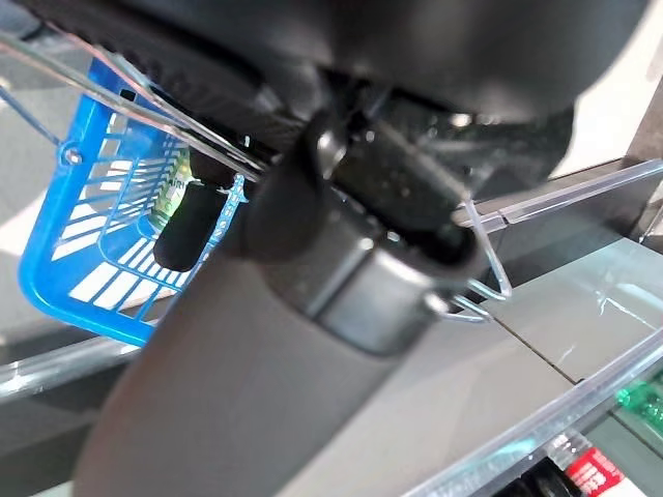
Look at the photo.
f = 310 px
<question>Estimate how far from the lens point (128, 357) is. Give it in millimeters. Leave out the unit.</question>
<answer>539</answer>
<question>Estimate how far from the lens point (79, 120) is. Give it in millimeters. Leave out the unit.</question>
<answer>193</answer>
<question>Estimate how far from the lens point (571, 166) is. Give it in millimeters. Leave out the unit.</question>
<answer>1069</answer>
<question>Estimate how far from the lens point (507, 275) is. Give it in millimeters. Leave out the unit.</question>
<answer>975</answer>
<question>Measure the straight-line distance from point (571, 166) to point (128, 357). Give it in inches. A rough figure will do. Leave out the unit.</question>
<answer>54</answer>
